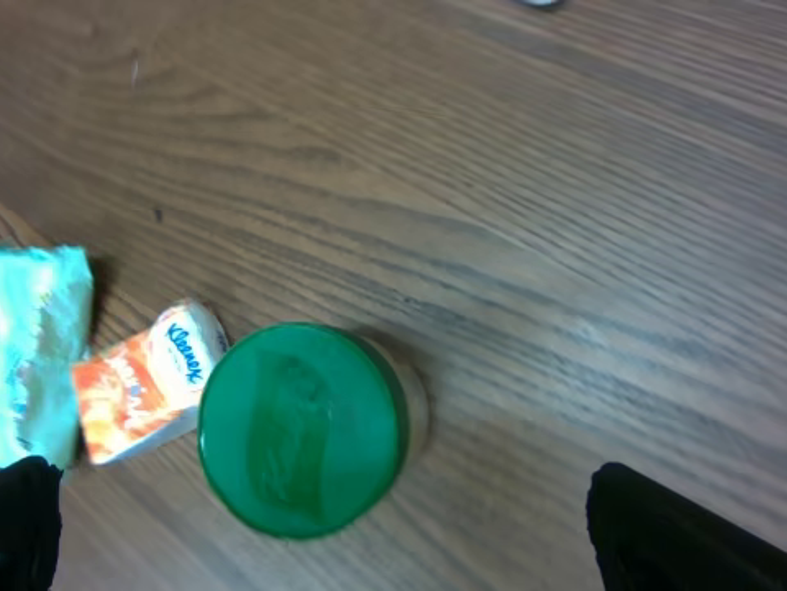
**Question:** Is the green-lidded jar within 1 cm of the gripper's line of approach?
**Answer:** no

**Question:** What depth would a depth sensor at the camera report for the packet at <141, 380>? I need it in centimeters.
**Answer:** Its depth is about 23.9 cm.

**Question:** how much further forward from the jaw tips to the green-lidded jar
I need it in centimeters.
**Answer:** Looks like 6.0 cm.

**Question:** Is the packet at <141, 380> left or right of the gripper, and by how much? I need it in centimeters.
**Answer:** Something like 8.9 cm to the left.

